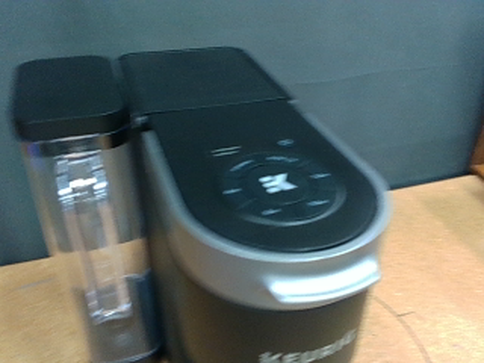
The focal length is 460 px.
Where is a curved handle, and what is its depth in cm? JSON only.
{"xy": [83, 185], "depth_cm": 31.2}
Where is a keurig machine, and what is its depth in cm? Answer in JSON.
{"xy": [268, 215], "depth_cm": 23.1}
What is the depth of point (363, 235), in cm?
22.3
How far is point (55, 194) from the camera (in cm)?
33.2
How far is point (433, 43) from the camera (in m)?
0.727
